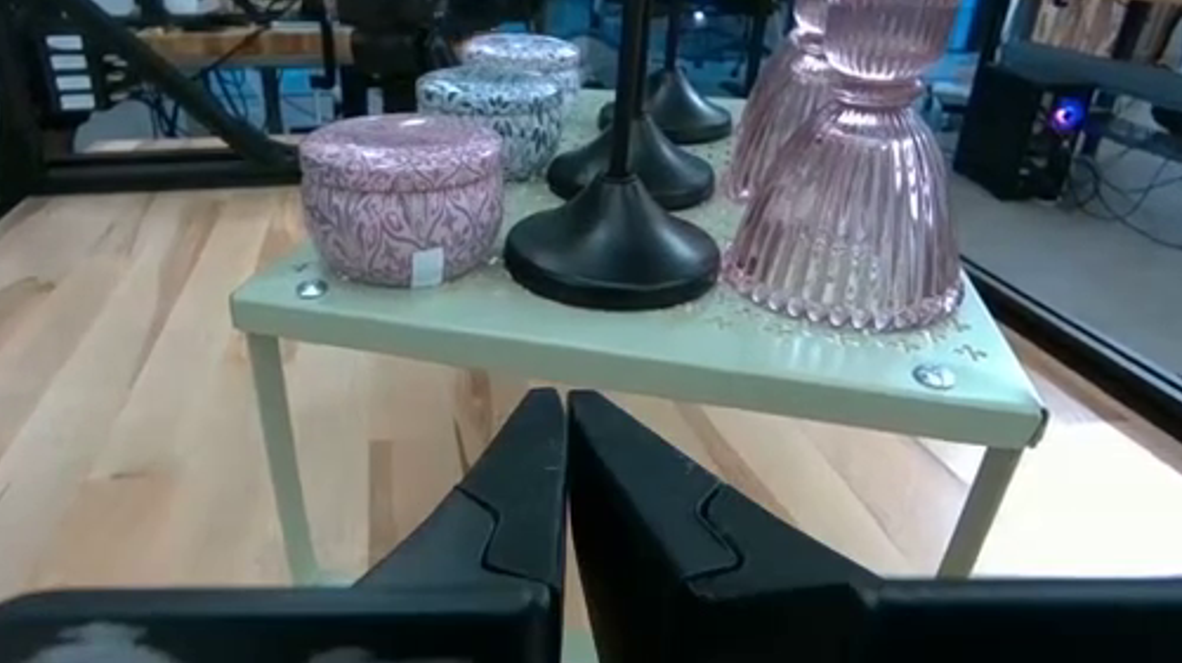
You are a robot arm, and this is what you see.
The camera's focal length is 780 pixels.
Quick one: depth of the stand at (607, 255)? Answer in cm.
22.3
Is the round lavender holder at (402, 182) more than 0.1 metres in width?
no
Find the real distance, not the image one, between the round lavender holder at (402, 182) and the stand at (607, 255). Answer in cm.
6.2
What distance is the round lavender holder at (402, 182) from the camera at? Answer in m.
0.212
